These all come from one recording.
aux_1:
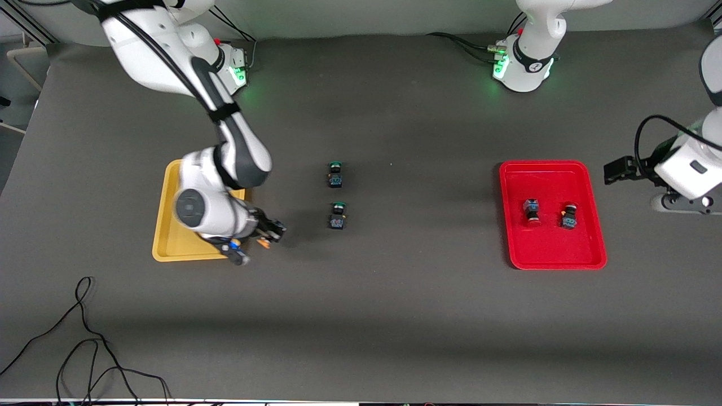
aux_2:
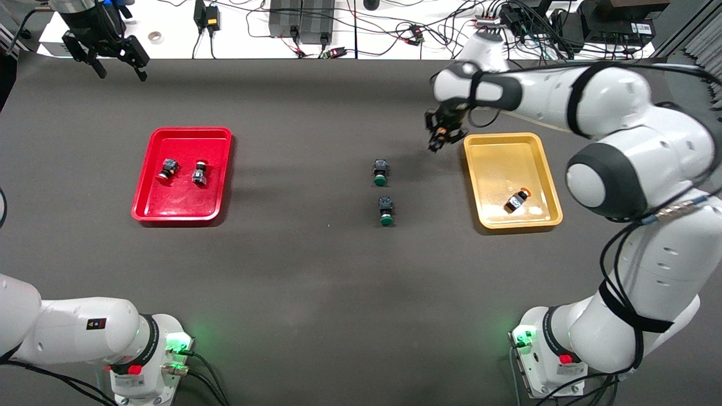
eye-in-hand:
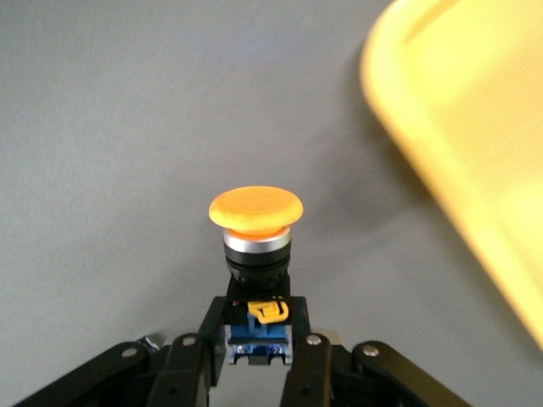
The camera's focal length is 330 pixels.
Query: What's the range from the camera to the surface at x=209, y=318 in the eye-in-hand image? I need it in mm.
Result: 140
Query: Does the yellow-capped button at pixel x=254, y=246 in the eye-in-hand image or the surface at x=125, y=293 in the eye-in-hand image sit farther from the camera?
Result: surface at x=125, y=293 in the eye-in-hand image
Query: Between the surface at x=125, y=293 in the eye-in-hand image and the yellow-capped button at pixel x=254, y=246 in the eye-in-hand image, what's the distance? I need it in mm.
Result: 193
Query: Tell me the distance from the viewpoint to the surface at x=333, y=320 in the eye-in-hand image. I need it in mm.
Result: 281
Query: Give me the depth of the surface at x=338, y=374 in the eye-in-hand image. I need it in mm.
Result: 107
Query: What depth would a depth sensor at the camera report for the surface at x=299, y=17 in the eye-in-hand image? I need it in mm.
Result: 192
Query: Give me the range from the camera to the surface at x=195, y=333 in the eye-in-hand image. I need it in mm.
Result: 126
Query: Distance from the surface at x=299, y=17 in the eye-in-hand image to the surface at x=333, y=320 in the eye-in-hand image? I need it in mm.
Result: 231
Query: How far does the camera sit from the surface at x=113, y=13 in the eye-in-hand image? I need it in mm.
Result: 194
